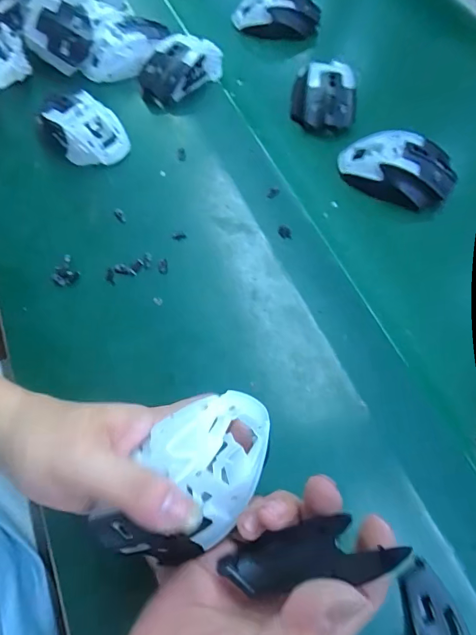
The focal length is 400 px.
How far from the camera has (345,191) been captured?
0.427 m

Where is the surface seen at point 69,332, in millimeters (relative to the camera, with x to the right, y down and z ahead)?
(-146, 13, 350)

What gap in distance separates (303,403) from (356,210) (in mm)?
214

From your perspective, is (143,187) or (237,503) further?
(143,187)

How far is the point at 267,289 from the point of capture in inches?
14.46

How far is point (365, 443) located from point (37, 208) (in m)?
0.374

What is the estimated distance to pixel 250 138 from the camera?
0.452 m

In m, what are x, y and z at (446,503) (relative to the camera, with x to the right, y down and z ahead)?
(0.150, 0.133, 0.289)

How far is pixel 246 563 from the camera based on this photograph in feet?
0.677

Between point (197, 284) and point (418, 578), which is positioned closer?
point (418, 578)

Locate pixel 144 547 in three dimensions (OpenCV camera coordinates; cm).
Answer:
(-5.2, 12.8, 22.5)

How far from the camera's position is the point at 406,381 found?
1.088 ft

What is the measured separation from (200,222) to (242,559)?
29.1cm

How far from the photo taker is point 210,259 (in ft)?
1.250

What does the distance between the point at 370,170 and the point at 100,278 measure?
0.957 ft

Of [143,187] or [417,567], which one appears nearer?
[417,567]

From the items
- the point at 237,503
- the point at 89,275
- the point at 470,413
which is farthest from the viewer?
the point at 89,275

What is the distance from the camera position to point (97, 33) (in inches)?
18.26

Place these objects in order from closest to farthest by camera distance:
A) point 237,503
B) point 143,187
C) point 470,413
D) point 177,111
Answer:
point 237,503
point 470,413
point 143,187
point 177,111

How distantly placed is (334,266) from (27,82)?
0.410 meters

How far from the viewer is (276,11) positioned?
0.528m

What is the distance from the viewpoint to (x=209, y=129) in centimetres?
45.6

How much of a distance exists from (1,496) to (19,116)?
16.12 inches
